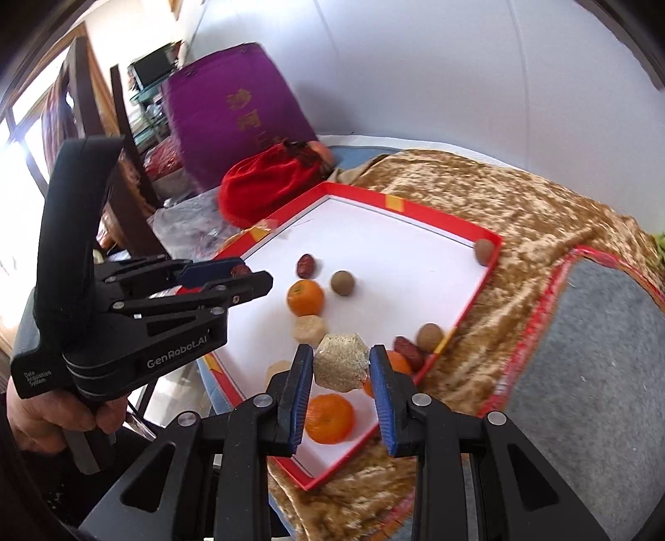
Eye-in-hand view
Q: From the camera's view, a person staring at the wrinkled red date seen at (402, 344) hears 'look at the red pouch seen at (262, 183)'. Which way do they turn, left or right?
A: Left
Q: After turning the printed photo 180 degrees, which side of the wrinkled red date is the red pouch on, right or left?
A: Right
Q: To make 'the red pouch is ___ the camera than the orange seen at (306, 299)' true, which would you put in the blank, closer to or farther from?
A: Farther from
